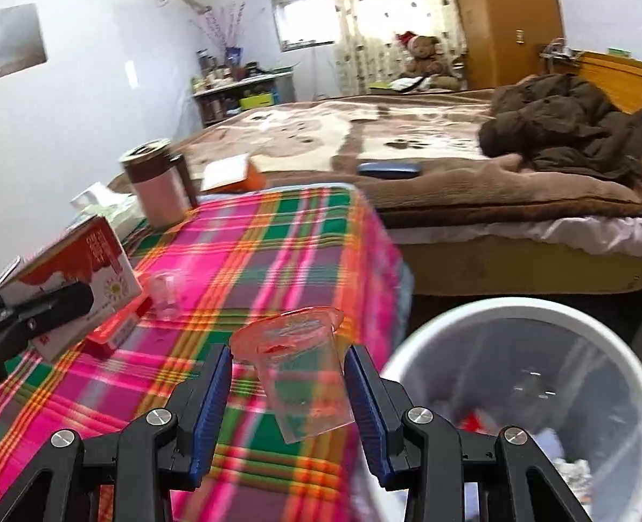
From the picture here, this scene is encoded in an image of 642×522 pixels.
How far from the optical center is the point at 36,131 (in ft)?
3.383

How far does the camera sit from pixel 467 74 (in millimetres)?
2101

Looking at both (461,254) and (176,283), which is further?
(461,254)

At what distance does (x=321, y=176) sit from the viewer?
73.1cm

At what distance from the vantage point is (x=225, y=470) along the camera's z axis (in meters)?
0.171

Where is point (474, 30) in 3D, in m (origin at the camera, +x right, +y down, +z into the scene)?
(1.075, -1.528, 1.655)

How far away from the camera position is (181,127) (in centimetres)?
216.7

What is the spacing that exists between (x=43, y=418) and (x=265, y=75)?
2.552m

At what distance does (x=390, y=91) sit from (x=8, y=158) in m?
2.323

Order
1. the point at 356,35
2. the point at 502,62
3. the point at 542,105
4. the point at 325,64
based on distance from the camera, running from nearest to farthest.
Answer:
the point at 542,105
the point at 502,62
the point at 356,35
the point at 325,64

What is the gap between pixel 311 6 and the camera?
83.24 inches

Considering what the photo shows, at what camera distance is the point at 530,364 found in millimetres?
258

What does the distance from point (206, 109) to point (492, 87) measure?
211.7 centimetres

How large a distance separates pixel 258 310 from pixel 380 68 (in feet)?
8.535

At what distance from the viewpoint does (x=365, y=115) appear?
1.354 meters

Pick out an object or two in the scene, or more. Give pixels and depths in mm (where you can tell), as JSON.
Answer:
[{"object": "clear cup", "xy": [166, 292]}, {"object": "white trash bin", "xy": [524, 410], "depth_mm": 237}]

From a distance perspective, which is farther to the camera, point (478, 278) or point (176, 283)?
point (478, 278)

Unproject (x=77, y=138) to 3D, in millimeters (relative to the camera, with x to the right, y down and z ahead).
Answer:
(-1231, -656, 1293)
